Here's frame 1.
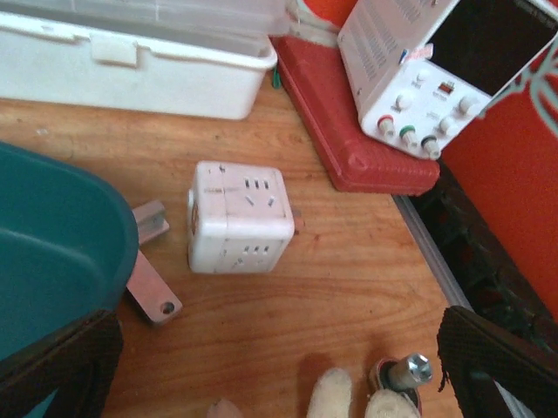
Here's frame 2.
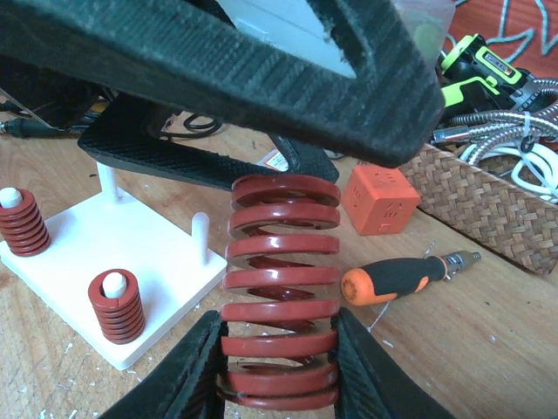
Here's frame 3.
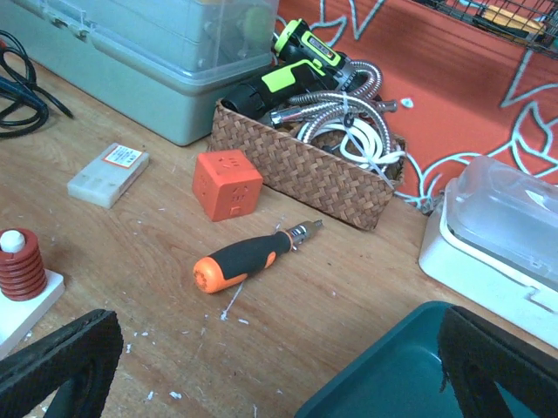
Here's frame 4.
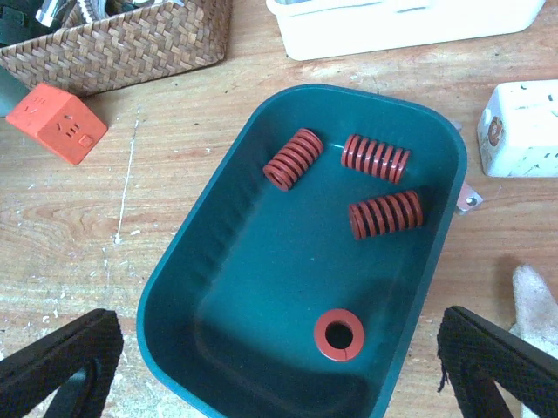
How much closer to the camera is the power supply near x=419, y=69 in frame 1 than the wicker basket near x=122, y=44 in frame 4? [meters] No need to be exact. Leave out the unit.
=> 0.10
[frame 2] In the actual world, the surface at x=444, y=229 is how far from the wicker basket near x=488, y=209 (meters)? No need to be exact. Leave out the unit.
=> 0.06
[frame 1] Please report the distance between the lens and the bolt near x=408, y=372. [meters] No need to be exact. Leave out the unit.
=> 0.19
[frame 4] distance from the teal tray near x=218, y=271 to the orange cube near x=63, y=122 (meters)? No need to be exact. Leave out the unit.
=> 0.24
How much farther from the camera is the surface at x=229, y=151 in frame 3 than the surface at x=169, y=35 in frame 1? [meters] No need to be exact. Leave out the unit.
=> 0.16
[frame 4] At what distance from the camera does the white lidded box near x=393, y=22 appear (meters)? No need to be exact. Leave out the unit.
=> 0.33
